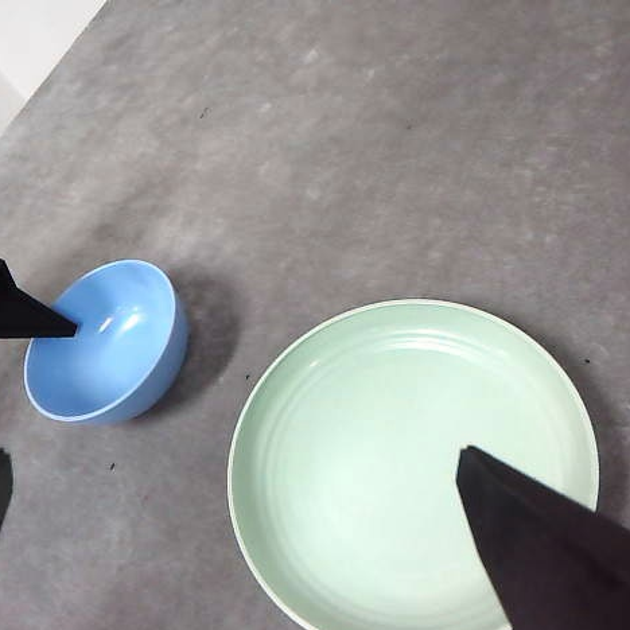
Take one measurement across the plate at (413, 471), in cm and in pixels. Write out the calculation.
True span ~ 19.6 cm
Edge pixels: (228, 472), (598, 472)
Apparent span = 598 - 228 = 370 px
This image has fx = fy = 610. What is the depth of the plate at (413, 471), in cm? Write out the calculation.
Distance = focal length * true span / apparent span = 610 * 19.6 / 370 = 32.3 cm
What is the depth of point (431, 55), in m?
0.518
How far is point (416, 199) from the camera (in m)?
0.448
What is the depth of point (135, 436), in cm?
45.6
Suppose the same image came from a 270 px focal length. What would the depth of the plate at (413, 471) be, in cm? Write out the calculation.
Distance = focal length * true span / apparent span = 270 * 19.6 / 370 = 14.3 cm
